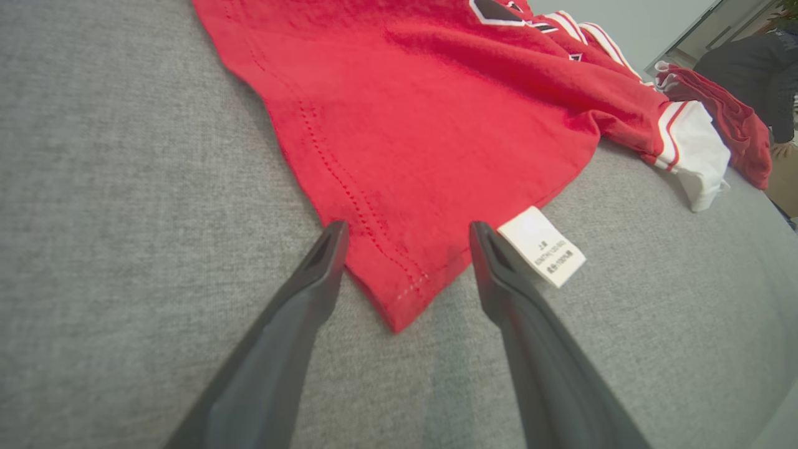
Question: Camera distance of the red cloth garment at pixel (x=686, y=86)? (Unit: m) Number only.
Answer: 0.355

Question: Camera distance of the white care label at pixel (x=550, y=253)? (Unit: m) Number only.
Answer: 0.120

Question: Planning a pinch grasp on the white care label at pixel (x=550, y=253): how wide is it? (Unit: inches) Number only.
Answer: 1.2

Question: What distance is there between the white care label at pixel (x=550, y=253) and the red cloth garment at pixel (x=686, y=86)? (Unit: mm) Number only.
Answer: 414

